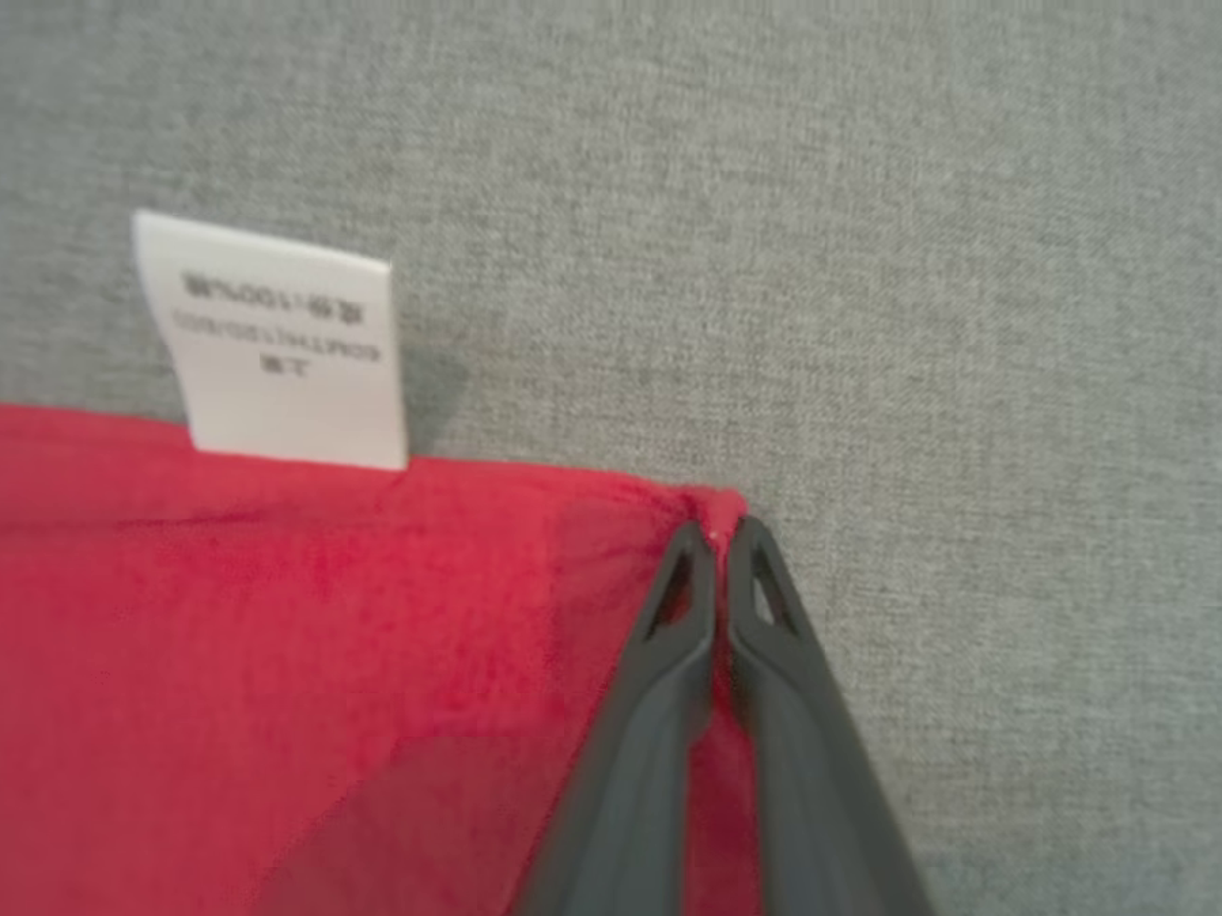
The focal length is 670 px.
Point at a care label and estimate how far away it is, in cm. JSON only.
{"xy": [268, 305], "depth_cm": 7.0}
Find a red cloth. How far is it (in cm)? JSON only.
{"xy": [214, 678], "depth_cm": 8.7}
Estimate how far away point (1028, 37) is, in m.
0.126
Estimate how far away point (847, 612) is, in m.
0.106
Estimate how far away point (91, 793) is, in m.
0.083
